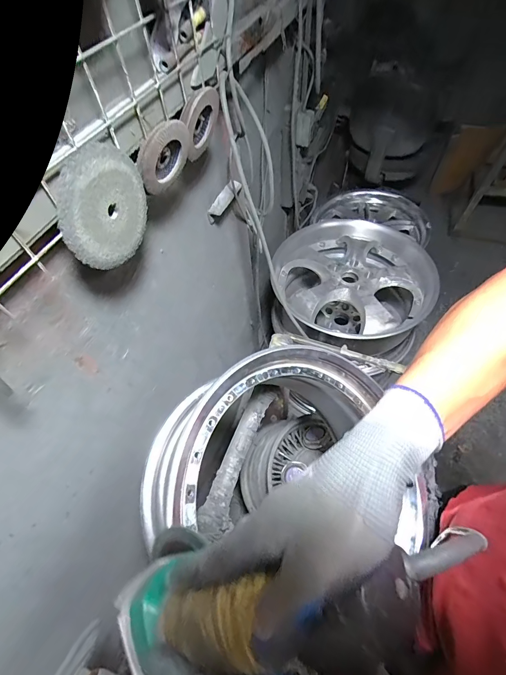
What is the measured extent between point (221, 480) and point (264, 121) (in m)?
1.007

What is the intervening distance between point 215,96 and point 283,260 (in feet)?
2.060

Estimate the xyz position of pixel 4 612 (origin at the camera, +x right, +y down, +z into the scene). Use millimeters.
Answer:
(-367, 407, 474)

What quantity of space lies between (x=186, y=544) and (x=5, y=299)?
1.057 ft

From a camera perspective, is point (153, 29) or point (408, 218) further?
point (408, 218)

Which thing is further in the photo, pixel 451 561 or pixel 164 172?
pixel 164 172

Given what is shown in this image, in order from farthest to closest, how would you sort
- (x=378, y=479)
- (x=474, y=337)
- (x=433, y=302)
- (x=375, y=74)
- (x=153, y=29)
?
(x=375, y=74)
(x=433, y=302)
(x=153, y=29)
(x=474, y=337)
(x=378, y=479)

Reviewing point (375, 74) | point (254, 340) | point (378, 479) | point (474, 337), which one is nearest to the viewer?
point (378, 479)

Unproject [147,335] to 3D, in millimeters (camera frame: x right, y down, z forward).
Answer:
(-207, -4, 631)

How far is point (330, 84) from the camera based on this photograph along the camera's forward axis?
1.349 meters

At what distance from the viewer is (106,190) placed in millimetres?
363

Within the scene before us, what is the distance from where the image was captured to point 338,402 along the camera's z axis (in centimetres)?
61.7

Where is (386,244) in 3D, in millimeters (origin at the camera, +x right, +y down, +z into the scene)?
(440, -307, 1053)

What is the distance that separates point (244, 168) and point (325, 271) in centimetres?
42.2

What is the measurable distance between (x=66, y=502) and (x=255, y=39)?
0.977m

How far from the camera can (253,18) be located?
2.135 feet

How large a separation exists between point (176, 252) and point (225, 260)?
0.223m

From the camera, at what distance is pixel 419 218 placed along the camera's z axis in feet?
4.300

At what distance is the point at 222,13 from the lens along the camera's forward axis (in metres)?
0.473

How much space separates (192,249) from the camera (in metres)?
0.694

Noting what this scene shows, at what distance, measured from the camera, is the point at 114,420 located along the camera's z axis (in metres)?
0.603

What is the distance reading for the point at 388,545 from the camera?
0.168 m

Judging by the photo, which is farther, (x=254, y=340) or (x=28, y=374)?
(x=254, y=340)
